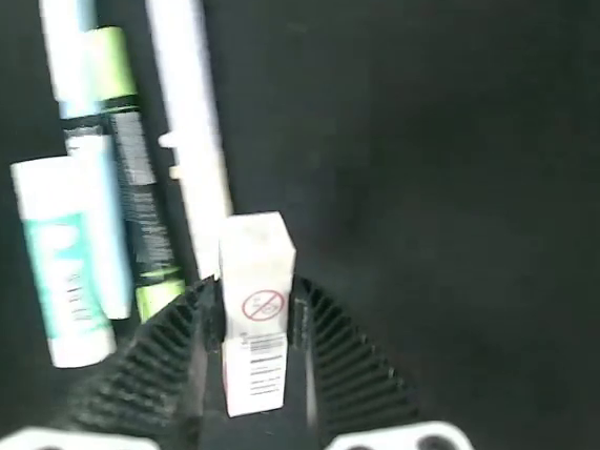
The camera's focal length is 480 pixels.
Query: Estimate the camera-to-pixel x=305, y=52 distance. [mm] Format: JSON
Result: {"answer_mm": 188}
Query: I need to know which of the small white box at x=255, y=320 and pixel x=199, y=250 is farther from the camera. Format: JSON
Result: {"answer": "pixel x=199, y=250"}
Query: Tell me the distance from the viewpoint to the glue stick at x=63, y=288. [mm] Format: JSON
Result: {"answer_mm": 184}
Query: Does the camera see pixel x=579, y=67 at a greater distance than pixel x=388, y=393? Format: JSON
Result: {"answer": true}
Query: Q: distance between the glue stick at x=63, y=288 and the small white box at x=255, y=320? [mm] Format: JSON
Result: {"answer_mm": 98}
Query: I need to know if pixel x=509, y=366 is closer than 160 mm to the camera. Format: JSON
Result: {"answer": false}
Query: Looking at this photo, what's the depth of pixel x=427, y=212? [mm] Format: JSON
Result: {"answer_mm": 201}
